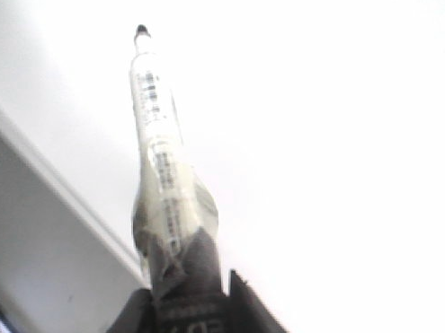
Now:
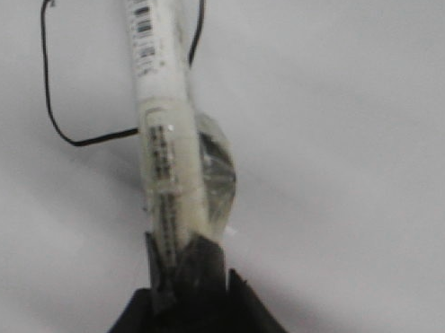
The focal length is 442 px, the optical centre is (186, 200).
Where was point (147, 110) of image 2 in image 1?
moved
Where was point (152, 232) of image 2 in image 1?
moved
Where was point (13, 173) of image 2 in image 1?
out of view
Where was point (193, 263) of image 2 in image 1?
moved
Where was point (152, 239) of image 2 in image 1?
moved
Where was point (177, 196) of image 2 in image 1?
moved
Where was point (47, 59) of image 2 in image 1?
out of view
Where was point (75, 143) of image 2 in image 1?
out of view
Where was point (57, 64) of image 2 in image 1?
out of view
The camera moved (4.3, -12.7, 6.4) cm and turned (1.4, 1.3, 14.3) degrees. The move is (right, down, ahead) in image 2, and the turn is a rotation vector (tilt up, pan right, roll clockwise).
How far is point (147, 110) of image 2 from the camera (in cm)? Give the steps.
In image 1: it moved, so can't triangulate
Estimated depth ≈ 11.4 cm
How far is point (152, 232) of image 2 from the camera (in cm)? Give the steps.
In image 1: it moved, so can't triangulate
Estimated depth ≈ 11.5 cm
